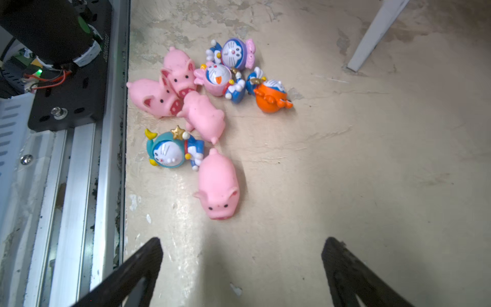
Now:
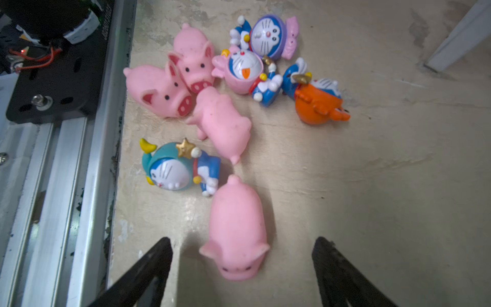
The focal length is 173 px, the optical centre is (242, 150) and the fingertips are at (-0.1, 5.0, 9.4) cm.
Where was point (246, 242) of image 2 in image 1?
[223, 188]
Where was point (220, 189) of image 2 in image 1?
[204, 159]
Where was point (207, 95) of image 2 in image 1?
[191, 96]
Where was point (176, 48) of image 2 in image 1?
[166, 65]
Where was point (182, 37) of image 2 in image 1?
[170, 56]
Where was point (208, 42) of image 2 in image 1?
[190, 60]
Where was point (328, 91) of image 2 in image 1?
[275, 88]
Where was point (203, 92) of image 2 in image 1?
[188, 94]
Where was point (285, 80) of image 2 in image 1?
[247, 83]
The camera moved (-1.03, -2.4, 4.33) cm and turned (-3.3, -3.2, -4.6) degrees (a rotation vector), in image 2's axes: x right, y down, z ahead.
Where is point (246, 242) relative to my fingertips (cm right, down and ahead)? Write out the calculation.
In image 1: (223, 188)
Lens distortion: small
Without the rotation = (223, 188) rotated by (3.3, 3.2, 4.6) degrees = (230, 176)
Parallax in y = 176 − 242 = -66 px
Pixels from centre = 176 − 150 = 26 px
Depth = (focal length × move down − pixels from centre × move ahead) ÷ parallax = (173 × (-2.4) − 26 × 4.33) ÷ (-66) = (-415.2 − 112.58) ÷ (-66) = -527.78 ÷ (-66) = 8.0 cm
Right of the camera ≈ 0.2 cm
Down from the camera ≈ 4.0 cm
Offset = (right, down, depth) − fingertips = (0.2, 4.0, 8.0) − (-0.1, 5.0, 9.4) = (0.3, -1.0, -1.4) cm
Between the fingers? maybe
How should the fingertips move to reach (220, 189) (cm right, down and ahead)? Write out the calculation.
In image 1: (204, 159)
Lens distortion: small
Without the rotation = (204, 159) rotated by (3.3, 3.2, 4.6) degrees = (214, 146)
Parallax in y = 146 − 189 = -43 px
Pixels from centre = 146 − 150 = -4 px
Depth = (focal length × move down − pixels from centre × move ahead) ÷ parallax = (173 × (-2.4) − (-4) × 4.33) ÷ (-43) = (-415.2 − (-17.32)) ÷ (-43) = -397.88 ÷ (-43) = 9.3 cm
Right of the camera ≈ -1.2 cm
Down from the camera ≈ 1.9 cm
Offset = (right, down, depth) − fingertips = (-1.2, 1.9, 9.3) − (-0.1, 5.0, 9.4) = (-1.1, -3.1, -0.1) cm
Between the fingers? no
